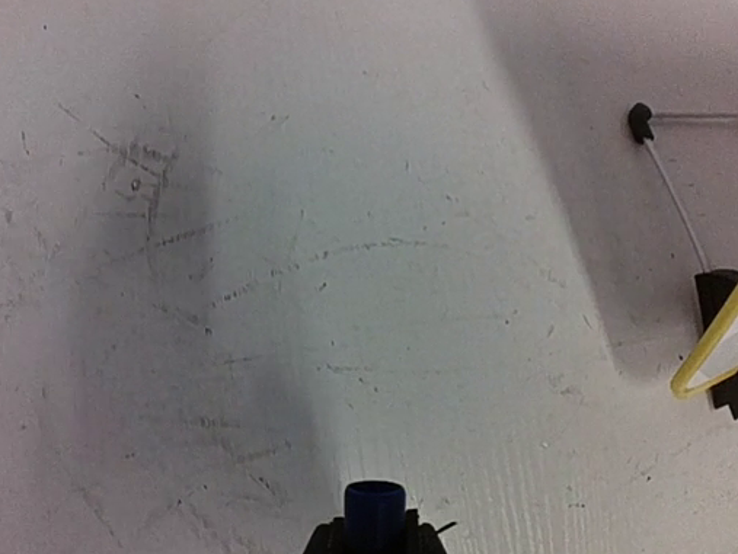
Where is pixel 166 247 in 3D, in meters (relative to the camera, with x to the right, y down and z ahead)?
(-0.075, -0.011, 0.174)

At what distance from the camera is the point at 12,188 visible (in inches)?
6.57

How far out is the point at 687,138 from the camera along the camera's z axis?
24.9cm

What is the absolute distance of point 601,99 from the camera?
9.41 inches

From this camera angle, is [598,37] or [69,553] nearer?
[69,553]

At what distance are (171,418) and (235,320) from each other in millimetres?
42

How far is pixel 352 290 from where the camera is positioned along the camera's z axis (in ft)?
0.604

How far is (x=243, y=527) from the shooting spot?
0.155 metres

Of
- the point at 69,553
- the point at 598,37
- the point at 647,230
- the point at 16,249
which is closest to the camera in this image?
the point at 69,553

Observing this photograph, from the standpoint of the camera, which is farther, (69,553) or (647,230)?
(647,230)

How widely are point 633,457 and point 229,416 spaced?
172 millimetres

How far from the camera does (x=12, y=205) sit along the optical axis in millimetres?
165

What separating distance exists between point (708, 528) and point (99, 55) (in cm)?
37.3

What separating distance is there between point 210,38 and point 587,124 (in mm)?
190

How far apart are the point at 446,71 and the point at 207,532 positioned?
0.722 ft

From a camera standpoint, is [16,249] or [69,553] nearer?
[69,553]

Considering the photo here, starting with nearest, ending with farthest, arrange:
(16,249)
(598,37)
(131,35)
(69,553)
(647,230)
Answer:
(69,553) → (16,249) → (131,35) → (647,230) → (598,37)

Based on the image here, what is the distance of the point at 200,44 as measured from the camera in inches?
7.85

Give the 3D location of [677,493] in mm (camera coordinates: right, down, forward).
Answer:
(147, 103, 189)

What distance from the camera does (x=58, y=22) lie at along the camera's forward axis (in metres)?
0.190

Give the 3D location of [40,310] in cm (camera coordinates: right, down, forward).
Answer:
(-12.4, 1.2, 15.8)

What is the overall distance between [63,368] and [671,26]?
1.351 ft

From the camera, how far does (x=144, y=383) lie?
6.33 inches
